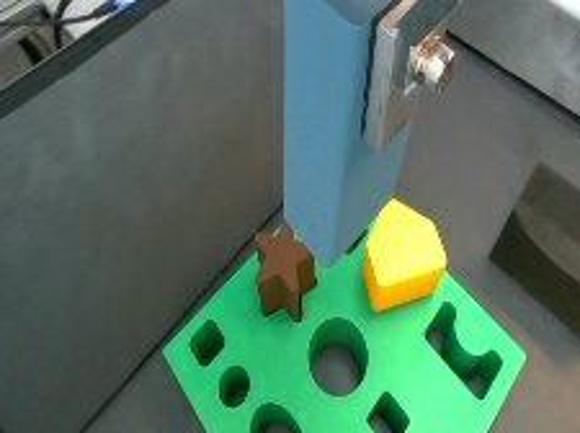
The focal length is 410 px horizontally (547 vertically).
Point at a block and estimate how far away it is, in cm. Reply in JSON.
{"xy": [406, 259], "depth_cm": 34.3}
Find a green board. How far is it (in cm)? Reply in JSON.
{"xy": [439, 369], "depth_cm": 34.8}
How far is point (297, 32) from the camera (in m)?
0.132
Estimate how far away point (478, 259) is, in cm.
45.5
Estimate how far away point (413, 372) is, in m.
0.347
